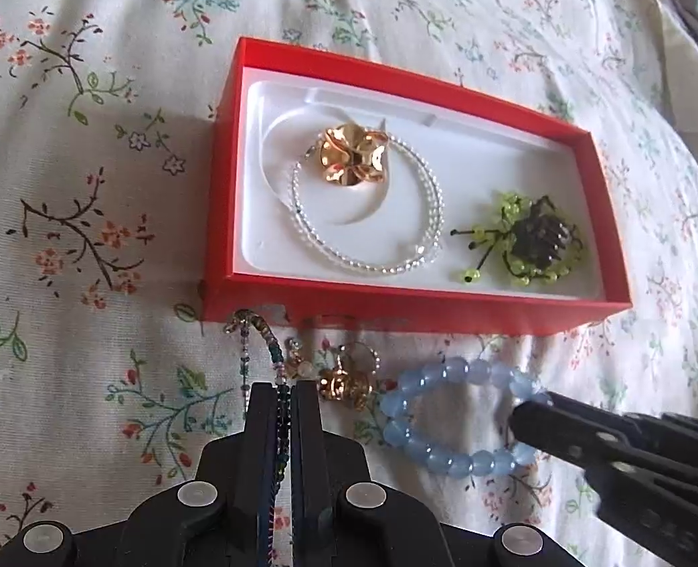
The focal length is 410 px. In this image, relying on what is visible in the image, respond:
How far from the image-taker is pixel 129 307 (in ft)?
0.548

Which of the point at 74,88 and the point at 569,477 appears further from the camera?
the point at 569,477

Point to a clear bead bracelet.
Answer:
(367, 219)

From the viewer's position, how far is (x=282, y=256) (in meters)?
0.163

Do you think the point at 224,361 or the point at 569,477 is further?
the point at 569,477

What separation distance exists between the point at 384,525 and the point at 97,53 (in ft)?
0.705

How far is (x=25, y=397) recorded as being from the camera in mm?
141

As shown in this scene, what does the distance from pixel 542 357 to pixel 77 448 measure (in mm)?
219

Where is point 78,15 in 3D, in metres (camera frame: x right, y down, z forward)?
(-0.125, -0.127, 0.181)

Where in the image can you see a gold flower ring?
(352, 156)

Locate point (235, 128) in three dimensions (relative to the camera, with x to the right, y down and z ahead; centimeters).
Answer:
(-3.5, -4.9, 14.6)

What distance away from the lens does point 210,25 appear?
21.1 cm

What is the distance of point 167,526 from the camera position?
6.7 cm

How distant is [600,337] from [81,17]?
0.336 meters

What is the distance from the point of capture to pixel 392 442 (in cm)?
19.7

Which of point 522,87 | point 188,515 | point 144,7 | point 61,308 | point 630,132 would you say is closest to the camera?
point 188,515

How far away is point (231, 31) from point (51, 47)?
0.090m

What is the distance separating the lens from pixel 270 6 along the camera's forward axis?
0.233m

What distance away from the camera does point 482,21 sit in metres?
0.322
